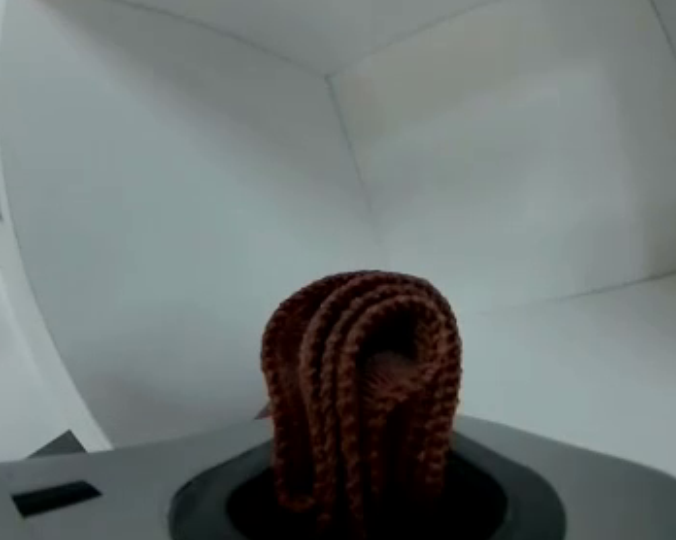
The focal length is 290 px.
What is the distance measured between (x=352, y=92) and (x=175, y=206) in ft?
0.583

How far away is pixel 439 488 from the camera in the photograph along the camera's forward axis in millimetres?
64

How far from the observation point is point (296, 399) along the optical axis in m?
0.072

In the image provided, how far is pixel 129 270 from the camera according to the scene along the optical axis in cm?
13.3

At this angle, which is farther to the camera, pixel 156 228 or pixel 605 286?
pixel 605 286

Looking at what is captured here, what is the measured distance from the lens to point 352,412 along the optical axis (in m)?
0.063

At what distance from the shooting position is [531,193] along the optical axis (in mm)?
199

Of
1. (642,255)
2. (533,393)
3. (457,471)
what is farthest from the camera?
(642,255)

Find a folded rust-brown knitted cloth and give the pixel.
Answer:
[360, 377]

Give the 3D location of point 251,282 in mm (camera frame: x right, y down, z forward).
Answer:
(-54, 8, 183)

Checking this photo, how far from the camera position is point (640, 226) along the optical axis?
0.526 feet

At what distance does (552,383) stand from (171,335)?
0.215 metres

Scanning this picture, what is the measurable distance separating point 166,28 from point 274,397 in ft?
0.728

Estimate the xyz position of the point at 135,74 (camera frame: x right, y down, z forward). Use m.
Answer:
(-0.121, -0.110, 0.136)

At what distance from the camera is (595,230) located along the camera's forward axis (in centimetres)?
18.1

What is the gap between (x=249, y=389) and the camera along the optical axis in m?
0.173

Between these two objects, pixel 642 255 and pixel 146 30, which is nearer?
pixel 146 30

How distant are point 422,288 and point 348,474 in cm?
5.0
